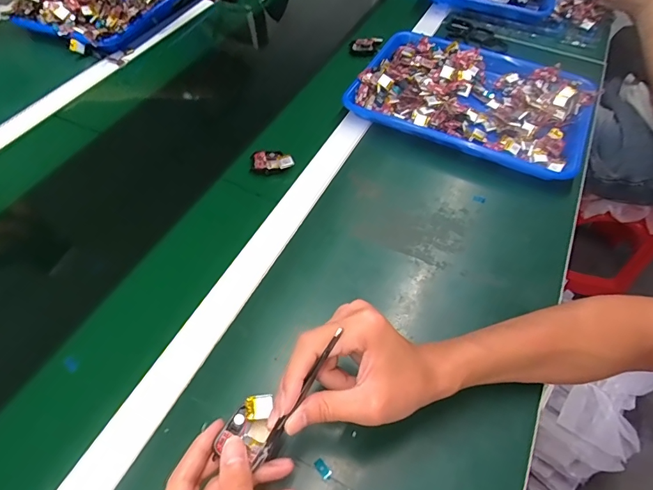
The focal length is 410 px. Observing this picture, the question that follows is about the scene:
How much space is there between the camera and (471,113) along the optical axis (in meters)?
0.600

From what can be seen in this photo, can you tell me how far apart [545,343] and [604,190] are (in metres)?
0.739

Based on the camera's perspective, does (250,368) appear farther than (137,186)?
No

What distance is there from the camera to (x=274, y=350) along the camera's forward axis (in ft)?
1.324

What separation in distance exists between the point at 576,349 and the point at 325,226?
0.924 ft

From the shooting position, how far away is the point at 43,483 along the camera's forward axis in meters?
0.372

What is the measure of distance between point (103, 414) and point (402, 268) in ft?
1.155

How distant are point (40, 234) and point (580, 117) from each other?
116.5 cm

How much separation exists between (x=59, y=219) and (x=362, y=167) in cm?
83.8

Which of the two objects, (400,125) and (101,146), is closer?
(400,125)

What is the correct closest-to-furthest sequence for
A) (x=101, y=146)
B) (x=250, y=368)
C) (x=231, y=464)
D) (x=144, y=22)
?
(x=231, y=464) → (x=250, y=368) → (x=144, y=22) → (x=101, y=146)

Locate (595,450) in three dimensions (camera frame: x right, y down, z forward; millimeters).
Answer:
(531, 404, 809)

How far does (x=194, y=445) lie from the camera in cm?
28.8

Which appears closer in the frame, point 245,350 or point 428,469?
point 428,469

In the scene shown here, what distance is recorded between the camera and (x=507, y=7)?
0.766 metres

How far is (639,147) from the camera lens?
0.810 m

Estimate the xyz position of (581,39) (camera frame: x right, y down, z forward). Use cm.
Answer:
(46.9, -37.7, 75.4)

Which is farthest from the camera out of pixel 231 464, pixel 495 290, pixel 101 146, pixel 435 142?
pixel 101 146

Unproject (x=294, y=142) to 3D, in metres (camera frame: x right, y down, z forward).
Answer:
(-0.055, -0.176, 0.709)

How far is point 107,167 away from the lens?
3.210 feet

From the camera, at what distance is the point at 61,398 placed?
1.361 feet

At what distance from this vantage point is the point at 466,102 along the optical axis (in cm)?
62.6

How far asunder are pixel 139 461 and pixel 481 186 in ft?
1.640
